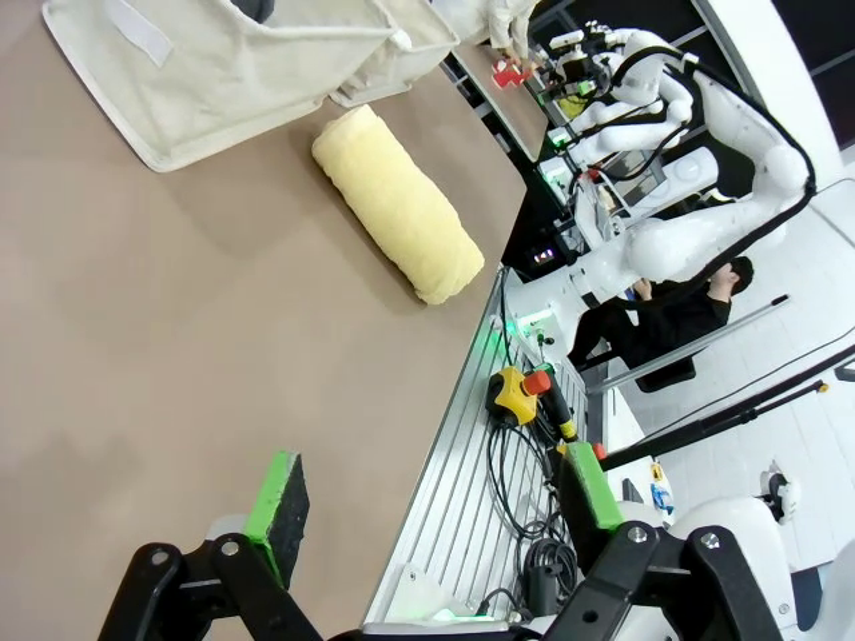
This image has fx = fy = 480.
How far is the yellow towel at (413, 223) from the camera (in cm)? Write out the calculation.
Actual span ≈ 20.8 cm
Opposite edges: (335, 120), (461, 286)
Span in pixels = √((461 - 335)² + (286 - 120)²) = 208 px
Distance = focal length × actual span / span in pixels = 480 × 20.8 / 208 = 48.0 cm
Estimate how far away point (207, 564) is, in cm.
9.0
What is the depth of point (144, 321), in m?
0.260
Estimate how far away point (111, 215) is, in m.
0.265
